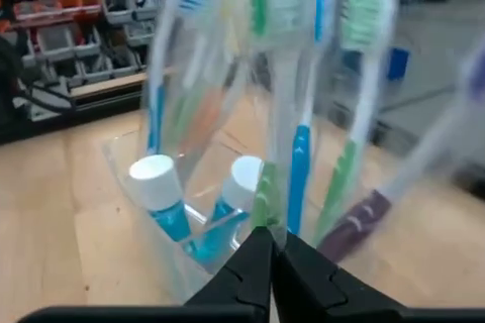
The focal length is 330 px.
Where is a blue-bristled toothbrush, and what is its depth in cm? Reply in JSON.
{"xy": [303, 155], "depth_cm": 15.4}
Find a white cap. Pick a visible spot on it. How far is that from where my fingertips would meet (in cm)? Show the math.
Where the fingertips would meet: at (268, 238), depth ≈ 10.9 cm
White cap: at (156, 187), depth ≈ 15.9 cm
Forward = object depth - fingertip depth = 15.9 - 10.9 = 5.0 cm
Right of the fingertips ≈ -5.0 cm
Down from the fingertips ≈ -1.7 cm
Straight-line distance = √(forward² + right² + down²) = √(5.0² + (-5.0)² + (-1.7)²) = 7.3 cm
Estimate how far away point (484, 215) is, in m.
0.25
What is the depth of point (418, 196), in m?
0.28
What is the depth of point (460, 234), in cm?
23.7
